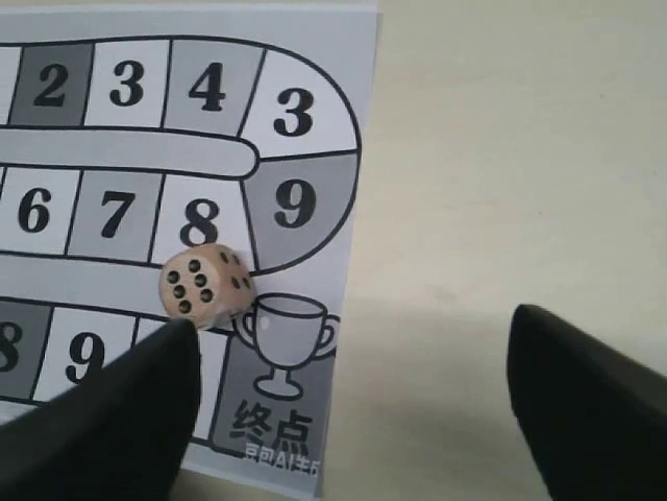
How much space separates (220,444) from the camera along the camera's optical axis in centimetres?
21.9

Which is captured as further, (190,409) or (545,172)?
(545,172)

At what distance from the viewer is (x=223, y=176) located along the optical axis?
0.240 meters

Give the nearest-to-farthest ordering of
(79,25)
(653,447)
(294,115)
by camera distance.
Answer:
(653,447)
(294,115)
(79,25)

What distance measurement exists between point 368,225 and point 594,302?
9.1cm

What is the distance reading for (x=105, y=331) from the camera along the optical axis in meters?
0.242

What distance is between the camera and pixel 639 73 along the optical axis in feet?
0.667

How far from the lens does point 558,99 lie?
20.9 centimetres

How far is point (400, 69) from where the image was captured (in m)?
0.227

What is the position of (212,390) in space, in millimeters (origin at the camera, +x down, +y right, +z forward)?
(70, -52, 224)

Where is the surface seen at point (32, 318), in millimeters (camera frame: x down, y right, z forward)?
(43, -146, 252)

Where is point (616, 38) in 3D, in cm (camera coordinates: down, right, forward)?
(-7.7, 11.4, 20.7)

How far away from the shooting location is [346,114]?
23.0cm

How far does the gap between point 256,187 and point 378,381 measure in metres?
0.100

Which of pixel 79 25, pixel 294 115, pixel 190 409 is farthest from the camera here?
pixel 79 25

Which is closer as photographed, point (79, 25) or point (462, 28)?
point (462, 28)

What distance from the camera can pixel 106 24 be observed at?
268 mm

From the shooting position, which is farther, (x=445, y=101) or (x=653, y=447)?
(x=445, y=101)

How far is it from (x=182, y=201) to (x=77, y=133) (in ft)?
0.236

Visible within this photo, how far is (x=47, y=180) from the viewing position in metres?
0.263

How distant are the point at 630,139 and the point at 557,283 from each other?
63mm

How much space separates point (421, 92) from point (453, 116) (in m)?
0.018

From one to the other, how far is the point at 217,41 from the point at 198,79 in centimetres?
2.1
